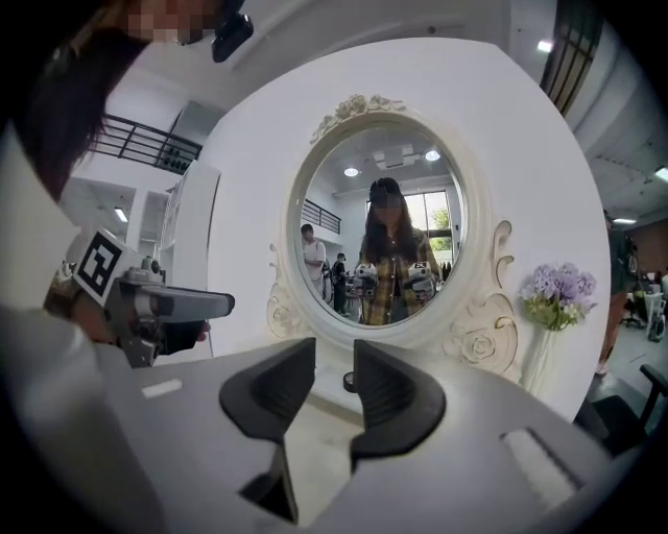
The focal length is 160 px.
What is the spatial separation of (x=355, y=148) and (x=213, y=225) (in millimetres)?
1135

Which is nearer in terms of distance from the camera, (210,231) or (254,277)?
(254,277)

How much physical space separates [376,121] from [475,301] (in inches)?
20.28

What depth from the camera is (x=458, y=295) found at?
0.238 meters

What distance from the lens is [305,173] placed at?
0.465 m

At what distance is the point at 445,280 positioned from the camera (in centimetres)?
27.1

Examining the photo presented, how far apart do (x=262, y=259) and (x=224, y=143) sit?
1.625 m

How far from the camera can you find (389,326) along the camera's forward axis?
325mm

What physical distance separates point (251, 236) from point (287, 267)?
29.8cm

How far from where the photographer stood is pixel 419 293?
0.306 m

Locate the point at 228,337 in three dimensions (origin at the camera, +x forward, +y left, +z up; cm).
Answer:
(76.9, 64.7, -44.4)

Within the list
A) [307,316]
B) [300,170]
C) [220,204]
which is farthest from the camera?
[220,204]

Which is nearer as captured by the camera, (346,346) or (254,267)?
(346,346)

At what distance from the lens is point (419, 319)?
27.6 centimetres

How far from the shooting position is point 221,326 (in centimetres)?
82.7

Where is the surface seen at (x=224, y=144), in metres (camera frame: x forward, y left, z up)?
(1.164, 1.141, 1.201)

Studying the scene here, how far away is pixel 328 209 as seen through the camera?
453 millimetres
